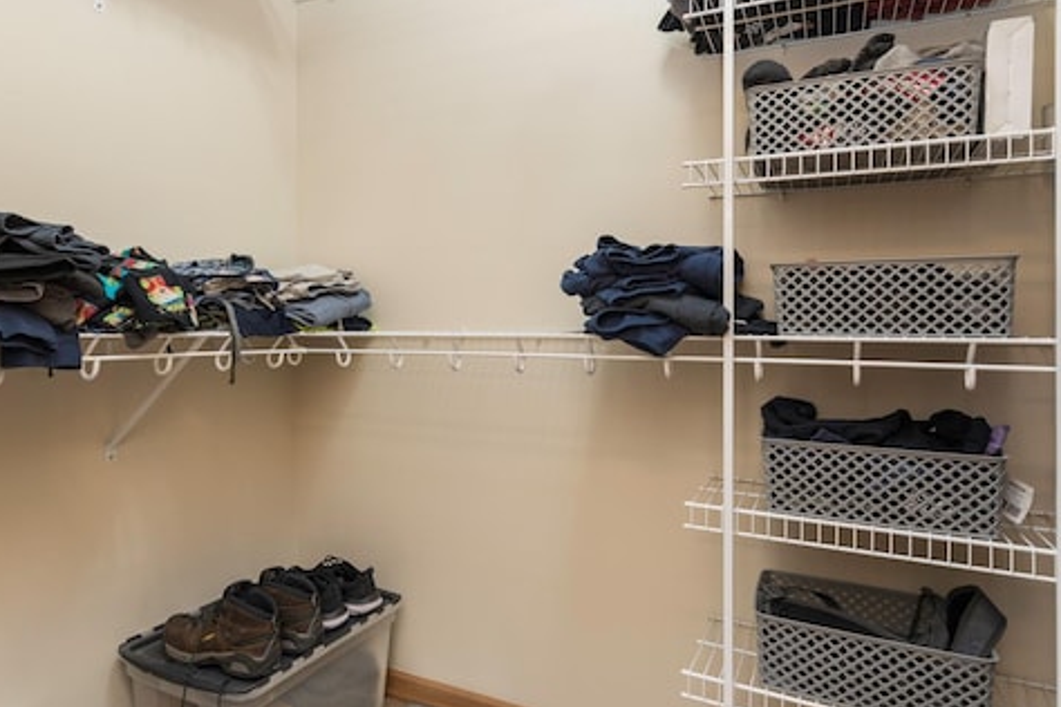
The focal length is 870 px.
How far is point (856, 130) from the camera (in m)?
1.33
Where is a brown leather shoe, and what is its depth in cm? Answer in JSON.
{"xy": [229, 634], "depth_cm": 162.0}
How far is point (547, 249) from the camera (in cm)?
179.3
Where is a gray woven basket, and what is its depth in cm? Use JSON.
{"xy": [885, 486], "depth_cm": 132.6}
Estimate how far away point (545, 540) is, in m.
1.81
